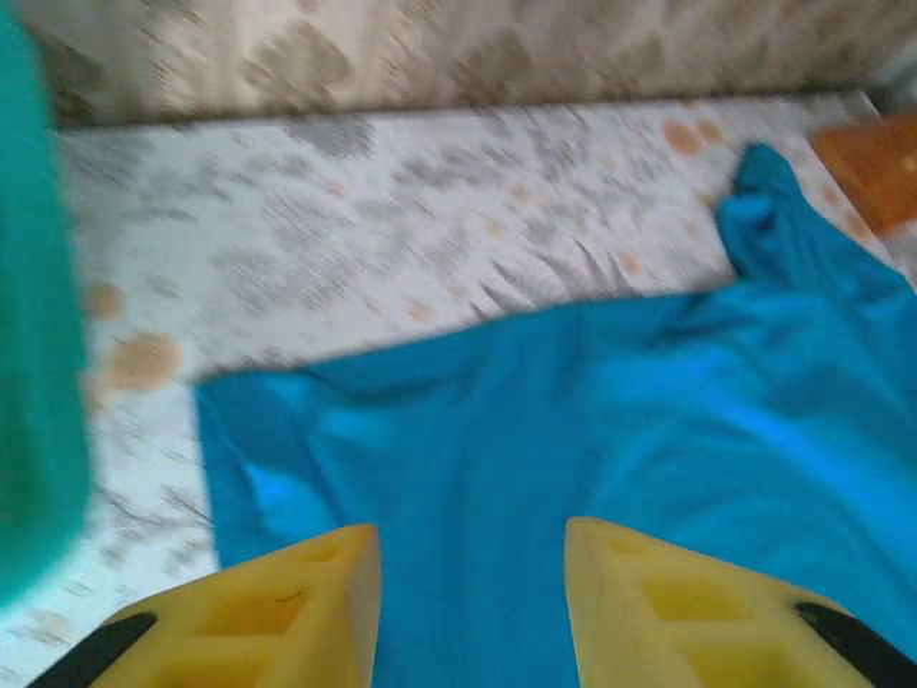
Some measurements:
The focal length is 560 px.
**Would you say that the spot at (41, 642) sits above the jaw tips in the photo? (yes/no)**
no

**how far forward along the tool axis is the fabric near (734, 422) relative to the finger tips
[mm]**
about 244 mm

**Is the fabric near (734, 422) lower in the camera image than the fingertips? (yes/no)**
no

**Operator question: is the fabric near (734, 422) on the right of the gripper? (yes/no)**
yes

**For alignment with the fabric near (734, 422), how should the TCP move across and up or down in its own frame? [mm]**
right 179 mm, down 137 mm

